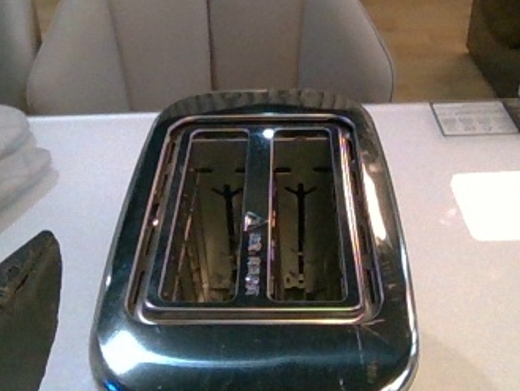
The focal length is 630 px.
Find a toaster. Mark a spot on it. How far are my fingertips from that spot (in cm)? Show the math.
Where the fingertips would meet: at (316, 258), depth: about 10.0 cm
Toaster: at (255, 331), depth: about 28.2 cm
Forward = object depth - fingertip depth = 28.2 - 10.0 = 18.2 cm
Right of the fingertips: about -1.3 cm
Down from the fingertips: about 7.4 cm
Total distance = sqrt(forward^2 + right^2 + down^2) = sqrt(18.2^2 + (-1.3)^2 + 7.4^2) = 19.7 cm
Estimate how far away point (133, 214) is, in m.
0.356
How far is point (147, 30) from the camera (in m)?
0.921
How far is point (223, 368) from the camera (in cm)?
26.8
